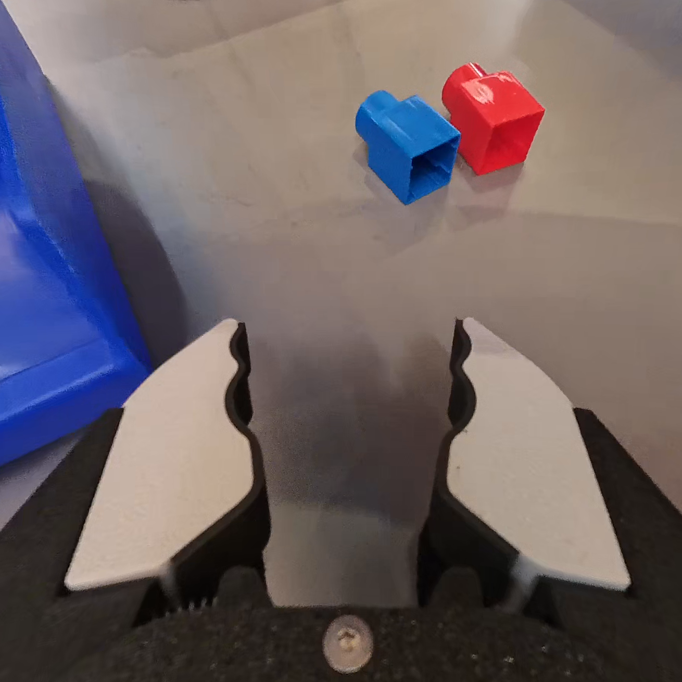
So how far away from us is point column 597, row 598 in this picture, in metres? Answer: 0.05 m
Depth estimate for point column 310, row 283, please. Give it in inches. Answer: 8 in
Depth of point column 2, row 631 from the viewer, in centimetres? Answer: 5 cm
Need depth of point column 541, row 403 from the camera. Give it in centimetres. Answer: 9 cm
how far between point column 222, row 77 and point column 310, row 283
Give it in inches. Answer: 7 in
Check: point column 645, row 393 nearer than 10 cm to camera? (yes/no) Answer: no
